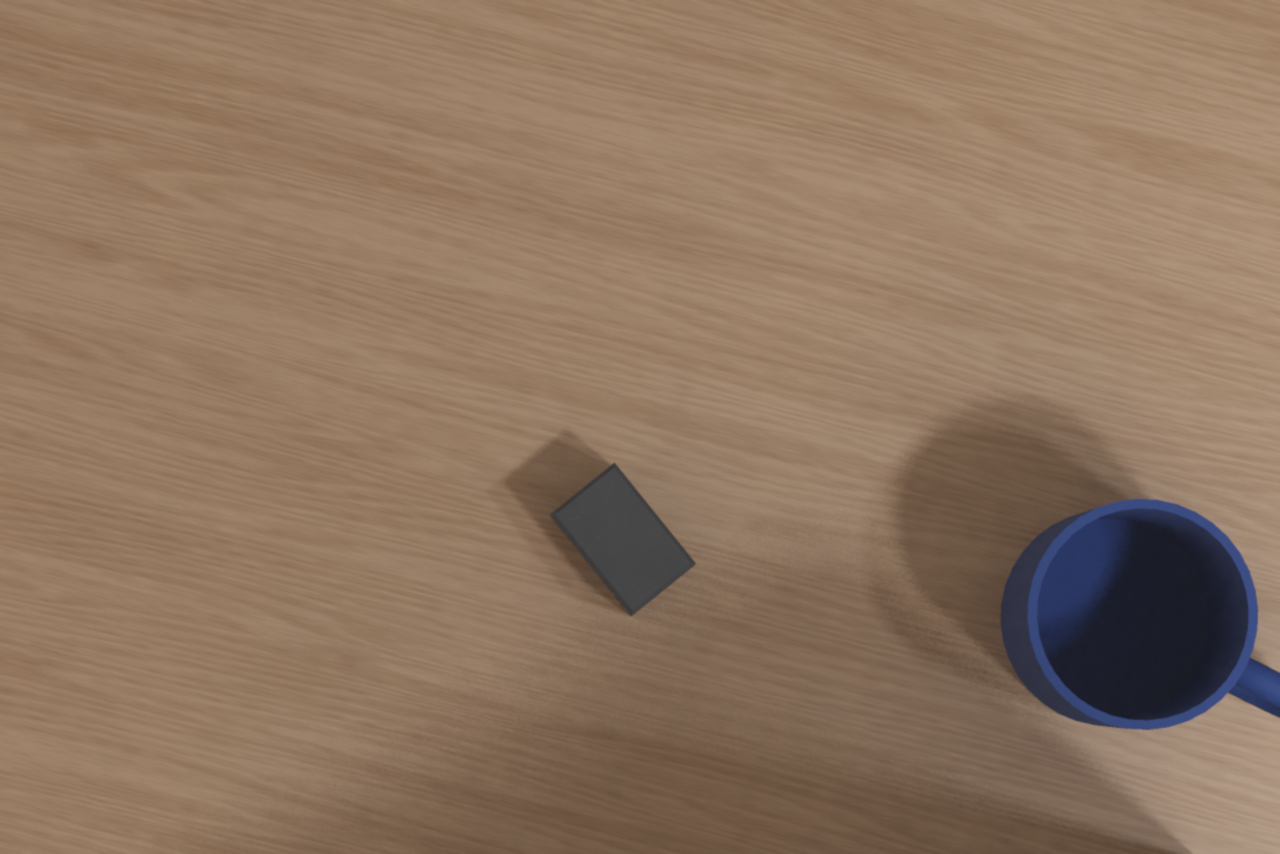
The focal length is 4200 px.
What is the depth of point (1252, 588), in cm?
131.7
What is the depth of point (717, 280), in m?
1.41
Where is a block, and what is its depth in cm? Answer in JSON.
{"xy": [622, 539], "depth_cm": 137.3}
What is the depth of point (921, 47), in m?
1.42
